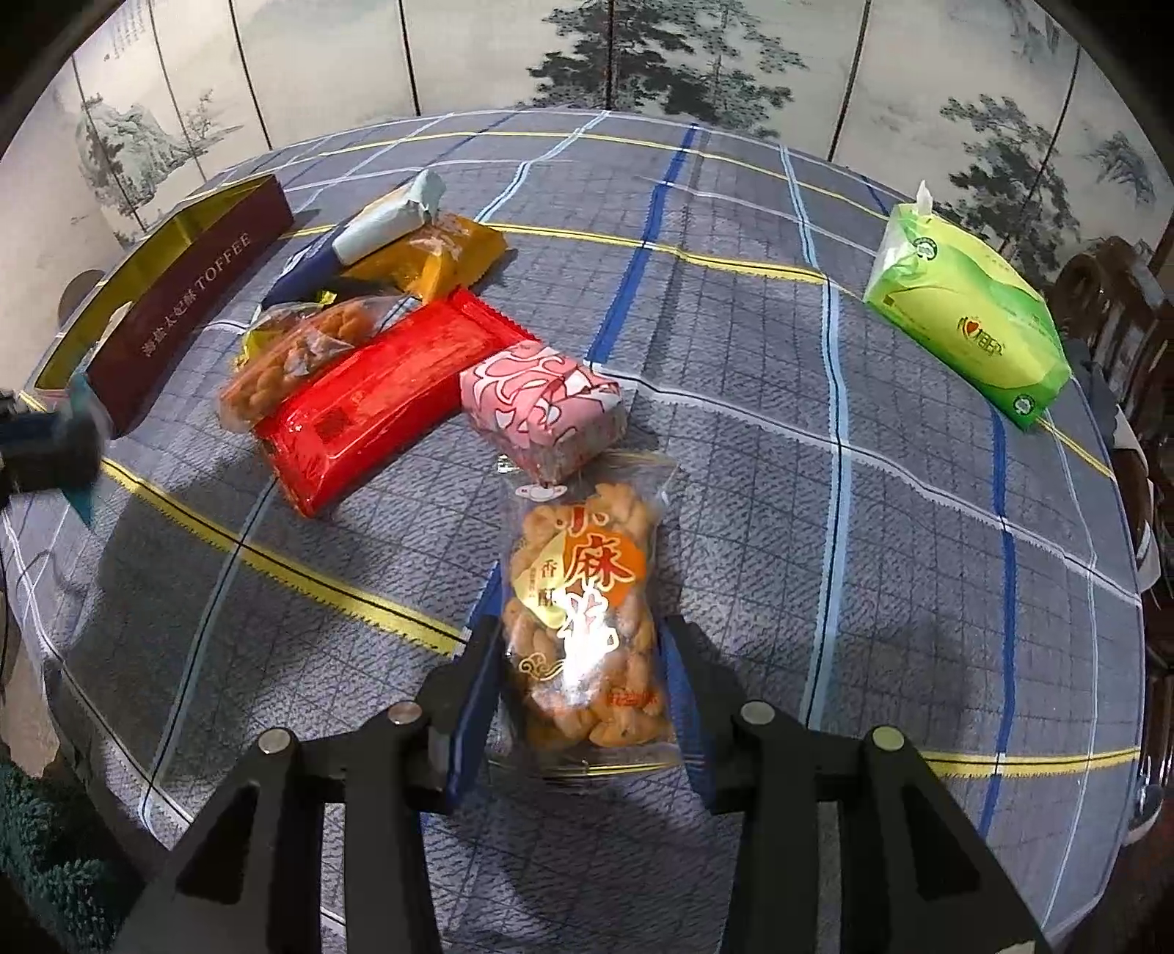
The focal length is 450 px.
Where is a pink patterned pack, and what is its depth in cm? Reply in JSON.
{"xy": [548, 412], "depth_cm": 12.5}
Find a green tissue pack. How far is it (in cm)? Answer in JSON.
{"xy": [919, 260], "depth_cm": 16.0}
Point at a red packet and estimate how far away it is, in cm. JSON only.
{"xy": [328, 435], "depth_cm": 14.3}
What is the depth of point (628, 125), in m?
0.35
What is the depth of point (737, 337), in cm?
18.0
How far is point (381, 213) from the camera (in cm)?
15.8
